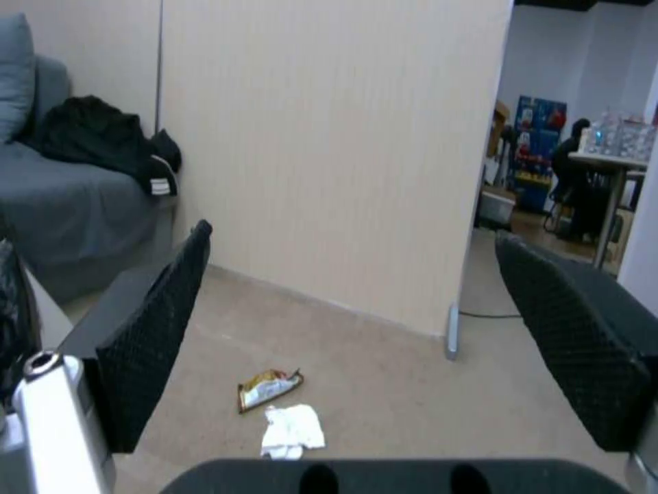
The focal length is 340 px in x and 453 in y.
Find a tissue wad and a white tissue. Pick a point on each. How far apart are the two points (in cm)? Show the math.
Tissue wad: pixel (271, 385), depth ≈ 83.1 cm
White tissue: pixel (293, 431), depth ≈ 74.1 cm
Offset across the image ≈ 8.1 cm
Depth offset = 83.1 - 74.1 = 9.0 cm
Straight-line distance = sqrt(offset across the image^2 + depth offset^2) = sqrt(8.1^2 + 9.0^2) = 12.1 cm
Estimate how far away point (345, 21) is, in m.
1.218
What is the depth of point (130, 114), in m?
1.402
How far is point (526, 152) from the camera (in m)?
6.087
